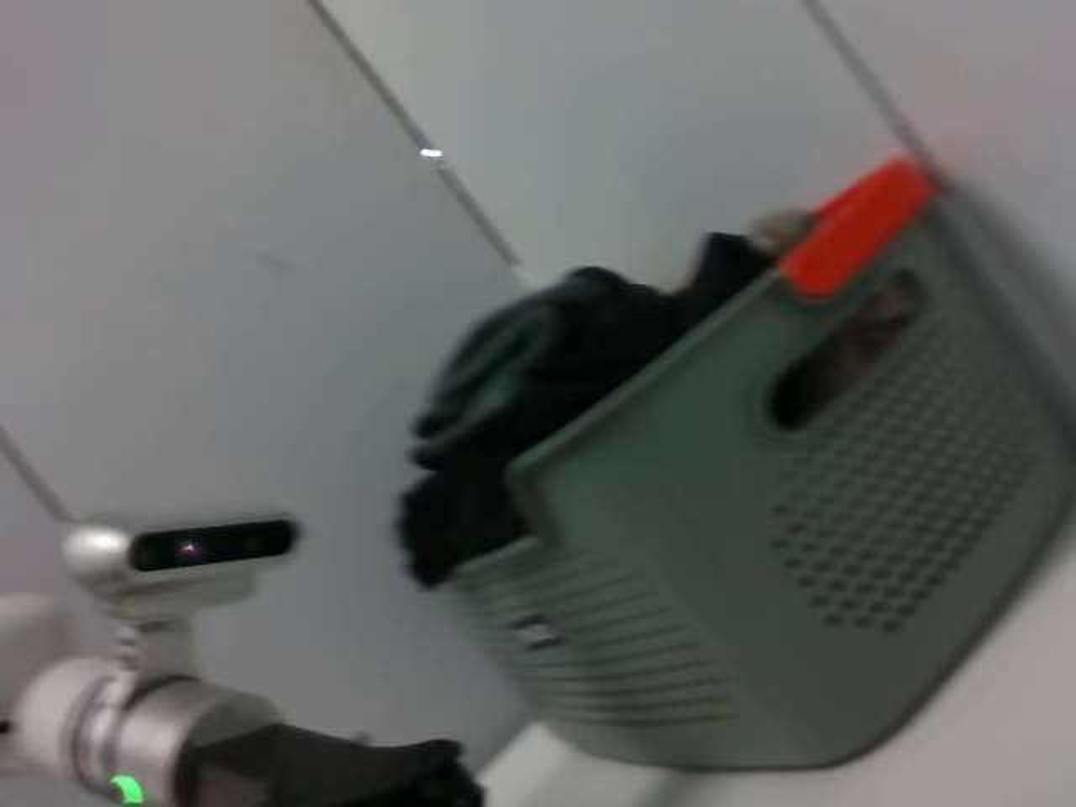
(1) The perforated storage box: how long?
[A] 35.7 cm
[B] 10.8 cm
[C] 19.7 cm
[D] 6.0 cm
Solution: [A]
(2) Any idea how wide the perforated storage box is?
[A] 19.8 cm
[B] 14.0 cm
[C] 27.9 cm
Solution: [A]
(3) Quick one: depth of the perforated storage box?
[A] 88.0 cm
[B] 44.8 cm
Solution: [B]
